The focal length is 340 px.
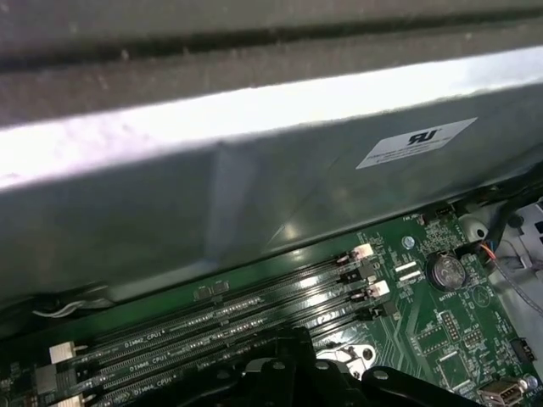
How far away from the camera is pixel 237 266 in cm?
17.6

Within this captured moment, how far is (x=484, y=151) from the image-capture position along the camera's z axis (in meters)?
0.125

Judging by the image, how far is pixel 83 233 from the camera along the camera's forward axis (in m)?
0.079

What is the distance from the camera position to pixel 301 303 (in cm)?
17.4

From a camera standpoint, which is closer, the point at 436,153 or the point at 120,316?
the point at 436,153

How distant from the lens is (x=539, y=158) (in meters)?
0.175

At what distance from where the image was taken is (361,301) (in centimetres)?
17.6

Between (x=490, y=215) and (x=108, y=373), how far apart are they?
26.2 centimetres

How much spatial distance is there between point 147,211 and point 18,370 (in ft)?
0.396

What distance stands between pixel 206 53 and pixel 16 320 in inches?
5.71

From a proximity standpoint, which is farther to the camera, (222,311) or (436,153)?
(222,311)

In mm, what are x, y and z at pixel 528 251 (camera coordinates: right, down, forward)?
(186, 32, 240)

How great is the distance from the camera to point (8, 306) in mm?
111

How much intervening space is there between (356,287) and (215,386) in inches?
4.13

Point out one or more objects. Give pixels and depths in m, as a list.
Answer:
- case wall (255, 204): 0.096 m

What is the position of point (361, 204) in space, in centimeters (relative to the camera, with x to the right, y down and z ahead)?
(3.8, -0.1, 14.4)

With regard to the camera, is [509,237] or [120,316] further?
[509,237]

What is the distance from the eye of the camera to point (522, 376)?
7.39 inches
